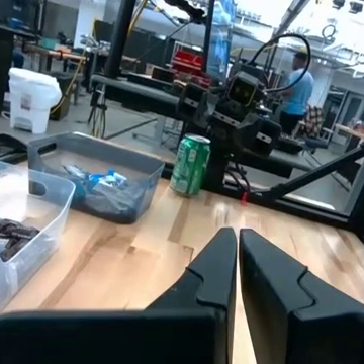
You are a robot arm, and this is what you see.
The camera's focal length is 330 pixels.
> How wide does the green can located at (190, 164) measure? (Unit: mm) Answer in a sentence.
The physical width of the green can located at (190, 164) comes out to 62 mm.
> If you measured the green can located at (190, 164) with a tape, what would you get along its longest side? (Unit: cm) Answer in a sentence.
Lengthwise, the green can located at (190, 164) comes in at around 12.6 cm.
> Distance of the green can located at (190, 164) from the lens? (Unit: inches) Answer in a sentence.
The range from the camera to the green can located at (190, 164) is 25.9 in.
